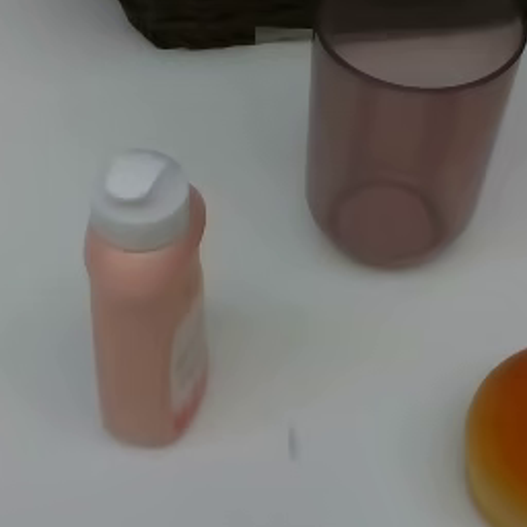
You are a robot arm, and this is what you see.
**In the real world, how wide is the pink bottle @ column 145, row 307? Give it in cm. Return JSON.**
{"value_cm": 3.4}

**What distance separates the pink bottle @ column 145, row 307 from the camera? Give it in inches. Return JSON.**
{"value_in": 13.8}

